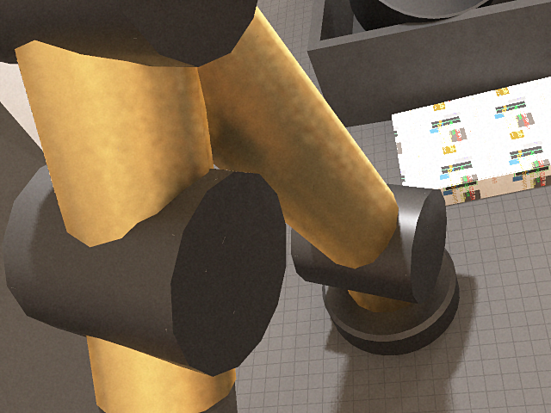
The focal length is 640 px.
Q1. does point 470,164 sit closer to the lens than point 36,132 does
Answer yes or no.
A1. yes

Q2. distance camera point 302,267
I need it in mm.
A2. about 522 mm

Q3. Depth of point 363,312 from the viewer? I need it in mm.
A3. about 561 mm

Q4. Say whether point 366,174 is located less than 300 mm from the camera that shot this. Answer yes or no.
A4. no

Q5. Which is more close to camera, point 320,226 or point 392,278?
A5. point 320,226

